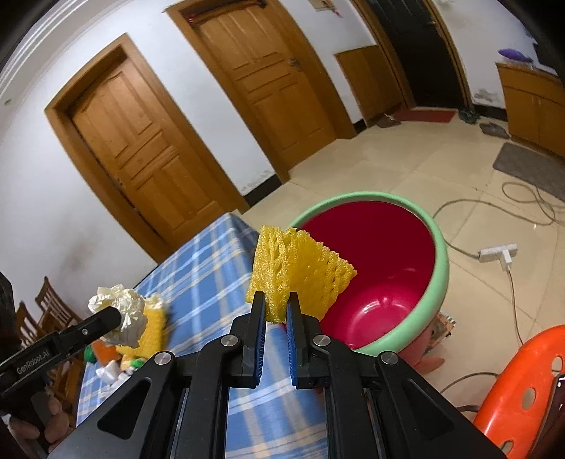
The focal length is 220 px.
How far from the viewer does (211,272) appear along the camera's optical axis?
0.33 m

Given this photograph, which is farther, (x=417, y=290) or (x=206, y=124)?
(x=206, y=124)

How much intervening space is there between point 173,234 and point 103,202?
2.646 ft

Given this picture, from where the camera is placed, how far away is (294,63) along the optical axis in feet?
5.37

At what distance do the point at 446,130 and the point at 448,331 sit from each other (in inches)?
71.46

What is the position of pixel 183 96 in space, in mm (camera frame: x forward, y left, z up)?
(1292, 732, 1117)

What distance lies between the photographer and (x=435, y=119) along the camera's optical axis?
57.20 inches

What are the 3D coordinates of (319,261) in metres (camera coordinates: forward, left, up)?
(0.119, -0.023, -0.011)

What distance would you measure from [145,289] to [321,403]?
459mm

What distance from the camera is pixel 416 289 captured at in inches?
13.17

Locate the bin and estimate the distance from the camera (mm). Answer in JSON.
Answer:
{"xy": [439, 268], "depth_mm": 149}

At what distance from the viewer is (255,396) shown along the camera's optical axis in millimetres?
148

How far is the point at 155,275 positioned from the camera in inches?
18.03

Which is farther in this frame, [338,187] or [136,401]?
[338,187]

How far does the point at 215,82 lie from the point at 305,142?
1094mm

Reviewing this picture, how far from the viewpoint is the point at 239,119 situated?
5.086ft

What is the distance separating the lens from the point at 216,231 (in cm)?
43.9

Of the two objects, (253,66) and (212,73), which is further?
(253,66)
